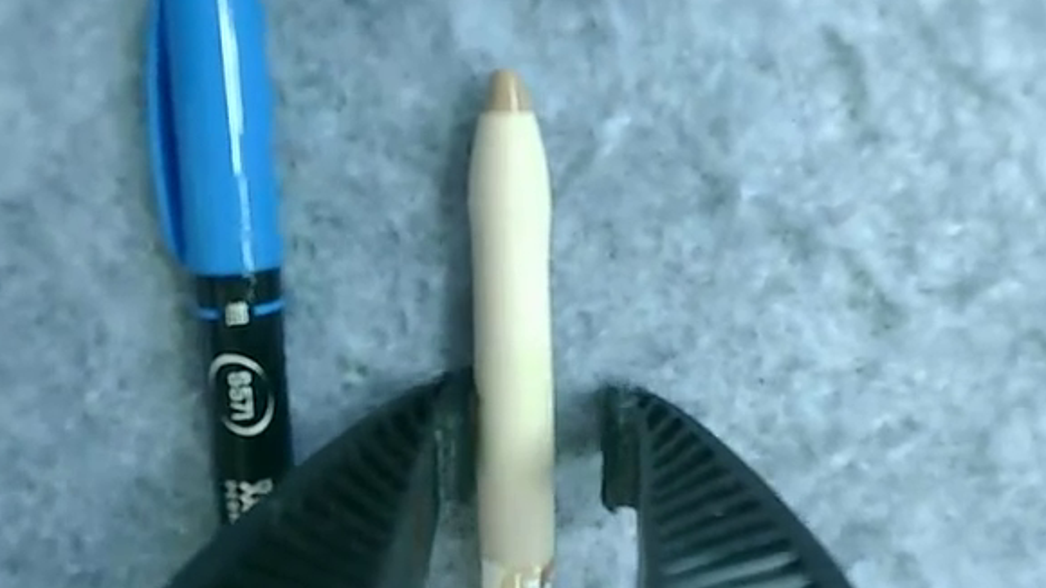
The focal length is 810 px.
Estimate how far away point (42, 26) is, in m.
0.11
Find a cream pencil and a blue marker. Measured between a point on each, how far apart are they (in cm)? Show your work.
Cream pencil: pixel (511, 255), depth ≈ 11.6 cm
Blue marker: pixel (217, 109), depth ≈ 10.7 cm
Gap in the image plane ≈ 4.3 cm
Depth gap = 11.6 - 10.7 = 0.9 cm
Straight-line distance = sqrt(gap in the image plane^2 + depth gap^2) = sqrt(4.3^2 + 0.9^2) = 4.4 cm
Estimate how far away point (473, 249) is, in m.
0.12
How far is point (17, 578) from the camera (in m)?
0.12
